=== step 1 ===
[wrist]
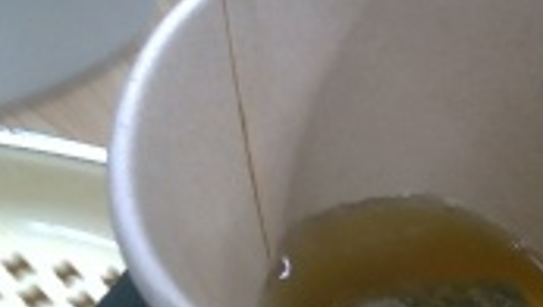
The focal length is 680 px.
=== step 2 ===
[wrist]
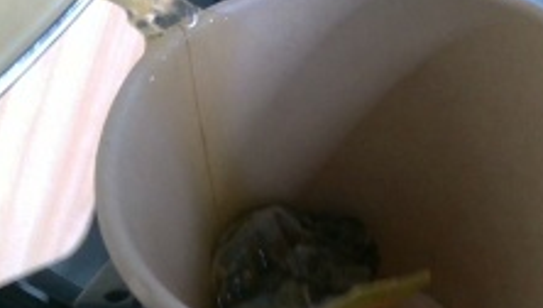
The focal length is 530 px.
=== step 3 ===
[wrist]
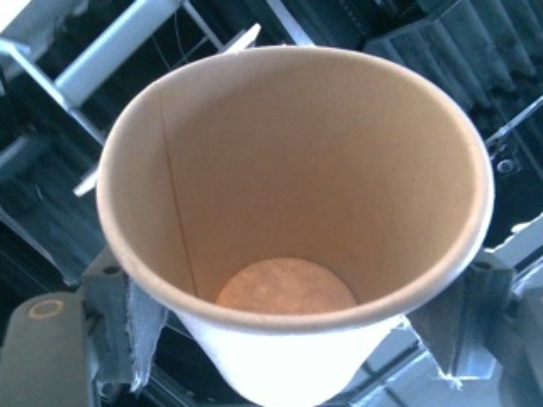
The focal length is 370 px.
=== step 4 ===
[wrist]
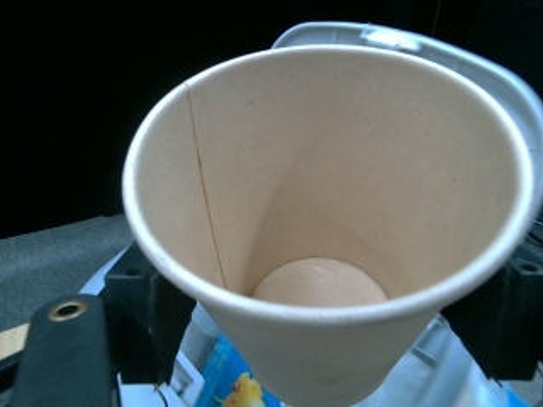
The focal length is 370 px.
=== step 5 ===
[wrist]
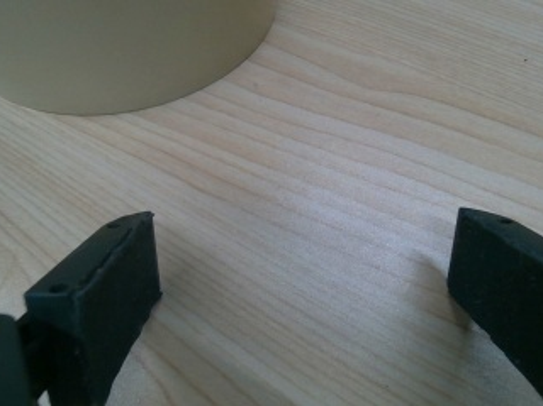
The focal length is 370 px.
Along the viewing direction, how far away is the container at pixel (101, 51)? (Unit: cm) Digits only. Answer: 10.6
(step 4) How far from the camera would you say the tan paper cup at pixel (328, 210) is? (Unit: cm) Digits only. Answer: 13.6
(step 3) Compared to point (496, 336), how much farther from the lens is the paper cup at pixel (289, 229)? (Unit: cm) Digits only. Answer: 8.1
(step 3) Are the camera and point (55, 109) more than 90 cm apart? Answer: Yes
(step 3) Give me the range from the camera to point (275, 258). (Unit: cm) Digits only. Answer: 16.5
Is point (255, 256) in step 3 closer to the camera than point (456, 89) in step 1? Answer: No
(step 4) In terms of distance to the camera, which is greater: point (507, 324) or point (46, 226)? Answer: point (46, 226)
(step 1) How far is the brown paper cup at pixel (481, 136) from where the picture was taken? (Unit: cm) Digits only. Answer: 11.8
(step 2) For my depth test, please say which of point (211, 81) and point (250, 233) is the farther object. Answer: point (250, 233)
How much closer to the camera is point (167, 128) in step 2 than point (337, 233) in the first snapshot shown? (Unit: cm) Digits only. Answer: 4.4
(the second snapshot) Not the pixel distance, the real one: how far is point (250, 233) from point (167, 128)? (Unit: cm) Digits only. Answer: 4.2
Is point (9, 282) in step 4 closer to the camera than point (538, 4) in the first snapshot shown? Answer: No
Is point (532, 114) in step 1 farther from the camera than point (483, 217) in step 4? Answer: Yes
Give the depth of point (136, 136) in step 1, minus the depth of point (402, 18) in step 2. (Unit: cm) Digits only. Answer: -2.1
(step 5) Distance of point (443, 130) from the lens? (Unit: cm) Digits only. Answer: 12.6
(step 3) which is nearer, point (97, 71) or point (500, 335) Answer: point (500, 335)
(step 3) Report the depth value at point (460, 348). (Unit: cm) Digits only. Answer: 7.6
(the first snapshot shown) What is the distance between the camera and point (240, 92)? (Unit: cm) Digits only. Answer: 9.2
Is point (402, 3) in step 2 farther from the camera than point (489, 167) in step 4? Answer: Yes
